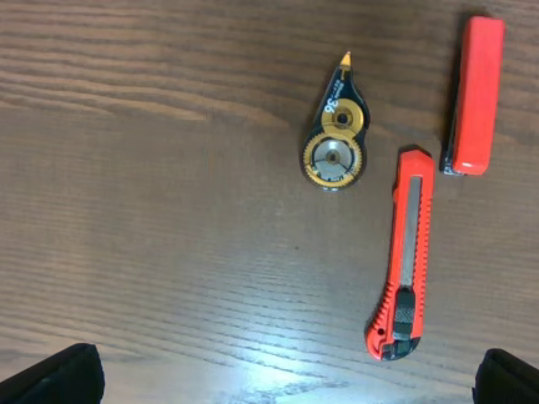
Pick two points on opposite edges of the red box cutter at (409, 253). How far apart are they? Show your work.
Actual span ≈ 14.6 cm
Edge pixels: (389, 360), (428, 155)
Span in pixels = √((428 − 389)² + (360 − 155)²) = 209 px
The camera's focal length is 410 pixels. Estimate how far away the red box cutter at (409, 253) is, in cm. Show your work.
Depth = focal length × actual span / span in pixels = 410 × 14.6 / 209 = 28.6 cm
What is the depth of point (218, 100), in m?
0.30
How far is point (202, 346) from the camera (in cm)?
30.5
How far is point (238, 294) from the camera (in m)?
0.30
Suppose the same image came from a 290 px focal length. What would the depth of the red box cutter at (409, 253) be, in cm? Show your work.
Depth = focal length × actual span / span in pixels = 290 × 14.6 / 209 = 20.3 cm
